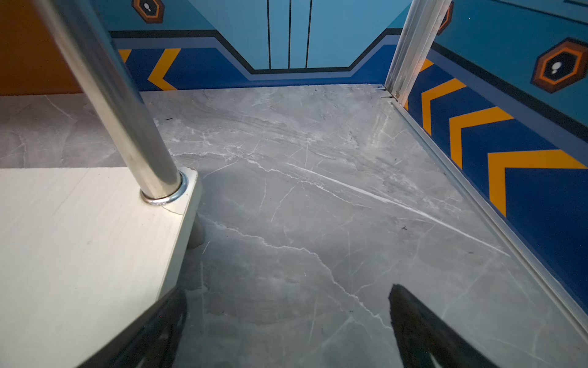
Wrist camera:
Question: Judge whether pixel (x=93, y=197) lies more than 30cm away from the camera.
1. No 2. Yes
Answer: 1.

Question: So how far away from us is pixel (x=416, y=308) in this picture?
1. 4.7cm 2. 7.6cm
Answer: 2.

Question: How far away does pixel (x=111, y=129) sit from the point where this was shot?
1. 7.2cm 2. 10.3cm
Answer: 2.

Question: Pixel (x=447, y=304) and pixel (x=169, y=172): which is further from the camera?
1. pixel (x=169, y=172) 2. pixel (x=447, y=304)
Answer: 2.

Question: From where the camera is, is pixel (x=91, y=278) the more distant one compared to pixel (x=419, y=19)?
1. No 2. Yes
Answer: 1.

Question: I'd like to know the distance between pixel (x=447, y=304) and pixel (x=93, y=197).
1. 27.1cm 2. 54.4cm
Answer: 1.

